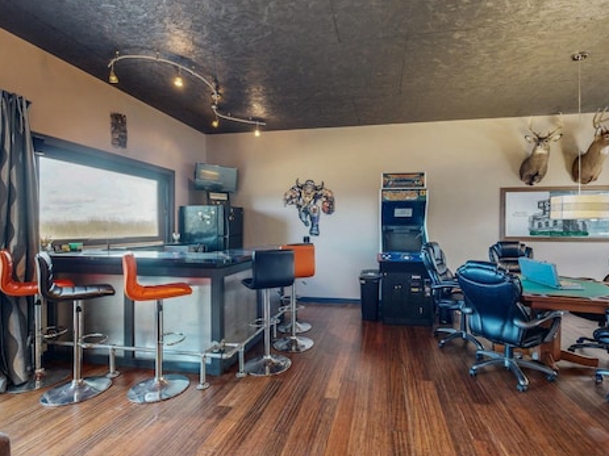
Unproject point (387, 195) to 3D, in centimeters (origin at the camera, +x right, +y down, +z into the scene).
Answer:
(120, -47, 441)

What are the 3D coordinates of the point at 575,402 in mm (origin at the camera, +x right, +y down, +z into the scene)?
(2058, 1324, 2231)

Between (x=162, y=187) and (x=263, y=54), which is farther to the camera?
(x=162, y=187)

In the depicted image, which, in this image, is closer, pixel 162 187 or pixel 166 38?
pixel 166 38

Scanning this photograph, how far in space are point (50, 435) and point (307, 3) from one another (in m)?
3.44

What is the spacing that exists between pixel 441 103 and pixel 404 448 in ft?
13.1

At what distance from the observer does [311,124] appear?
518cm

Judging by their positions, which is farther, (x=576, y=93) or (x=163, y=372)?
(x=576, y=93)

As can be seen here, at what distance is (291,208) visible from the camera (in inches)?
219

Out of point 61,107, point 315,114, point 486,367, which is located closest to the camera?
point 486,367

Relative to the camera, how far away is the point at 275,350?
3.46 metres

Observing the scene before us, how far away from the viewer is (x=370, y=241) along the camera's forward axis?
17.2 feet

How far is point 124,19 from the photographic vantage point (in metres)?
2.65

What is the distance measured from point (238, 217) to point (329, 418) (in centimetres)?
377

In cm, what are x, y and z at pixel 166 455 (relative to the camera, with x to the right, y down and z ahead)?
(-80, 133, 193)

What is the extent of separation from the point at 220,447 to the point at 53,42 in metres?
3.65

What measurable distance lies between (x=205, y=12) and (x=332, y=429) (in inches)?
126

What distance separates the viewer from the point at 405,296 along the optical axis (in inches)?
163

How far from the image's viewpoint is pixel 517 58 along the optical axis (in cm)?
296

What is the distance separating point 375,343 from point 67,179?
12.6ft

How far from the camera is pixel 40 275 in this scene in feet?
8.36

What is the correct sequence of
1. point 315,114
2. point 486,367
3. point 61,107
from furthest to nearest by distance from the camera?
point 315,114 > point 61,107 > point 486,367

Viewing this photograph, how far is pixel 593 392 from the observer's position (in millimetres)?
2357
